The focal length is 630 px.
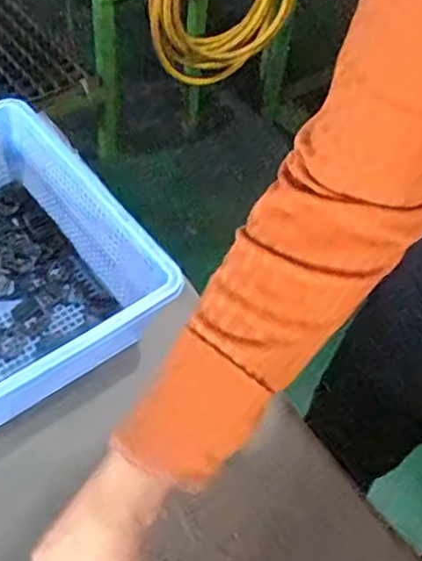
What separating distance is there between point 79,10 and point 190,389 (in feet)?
5.492

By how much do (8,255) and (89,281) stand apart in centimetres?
8.7

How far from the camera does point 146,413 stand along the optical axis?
36.9cm

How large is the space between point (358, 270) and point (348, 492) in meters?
0.251

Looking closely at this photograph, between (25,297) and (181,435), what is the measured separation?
311mm

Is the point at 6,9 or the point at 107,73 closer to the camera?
the point at 107,73

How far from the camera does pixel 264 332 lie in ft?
1.209

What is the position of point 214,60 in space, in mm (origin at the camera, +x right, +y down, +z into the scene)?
(10, -555, 1570)

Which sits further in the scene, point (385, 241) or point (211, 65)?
point (211, 65)

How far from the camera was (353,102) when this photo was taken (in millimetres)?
307

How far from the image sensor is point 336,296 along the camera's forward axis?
37.7cm

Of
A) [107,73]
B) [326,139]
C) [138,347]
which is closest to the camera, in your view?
[326,139]

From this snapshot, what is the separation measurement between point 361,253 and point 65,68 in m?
1.251

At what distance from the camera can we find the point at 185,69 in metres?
1.542

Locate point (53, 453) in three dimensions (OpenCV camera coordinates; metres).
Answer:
(-0.135, 0.148, 0.544)

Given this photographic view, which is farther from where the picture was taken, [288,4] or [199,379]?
[288,4]

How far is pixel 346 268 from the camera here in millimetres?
372

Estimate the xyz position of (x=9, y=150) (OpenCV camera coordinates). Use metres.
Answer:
(-0.221, -0.143, 0.679)

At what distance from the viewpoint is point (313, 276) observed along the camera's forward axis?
1.205ft

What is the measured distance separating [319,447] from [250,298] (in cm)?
24.1

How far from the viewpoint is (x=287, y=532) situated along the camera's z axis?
20.61 inches

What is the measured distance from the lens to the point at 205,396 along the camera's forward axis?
36.9 centimetres

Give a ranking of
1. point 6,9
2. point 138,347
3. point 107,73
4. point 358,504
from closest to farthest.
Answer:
point 358,504, point 138,347, point 107,73, point 6,9
